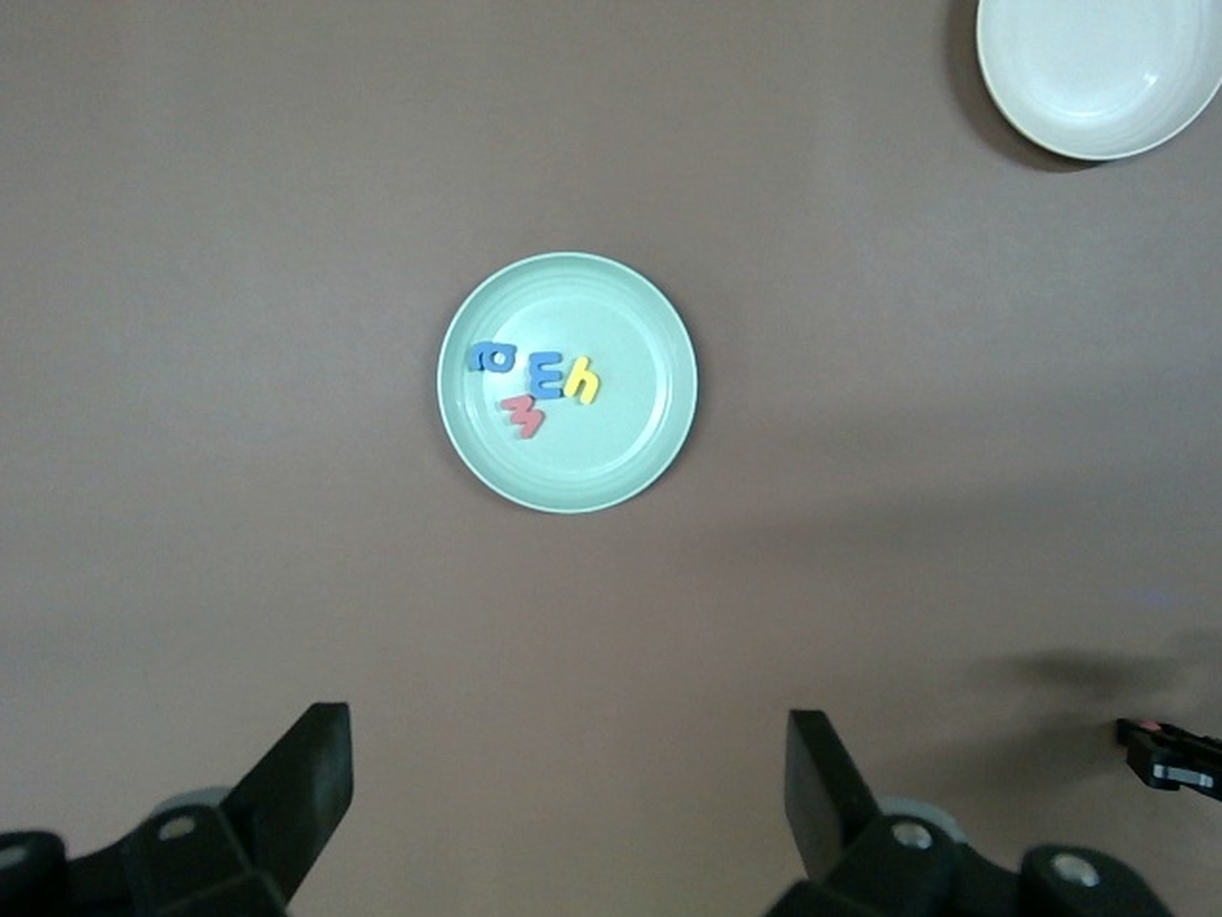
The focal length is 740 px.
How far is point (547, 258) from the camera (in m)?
0.56
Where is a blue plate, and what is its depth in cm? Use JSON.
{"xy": [562, 430], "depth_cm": 59.2}
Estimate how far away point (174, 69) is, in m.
0.56
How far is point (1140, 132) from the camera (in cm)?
57.4
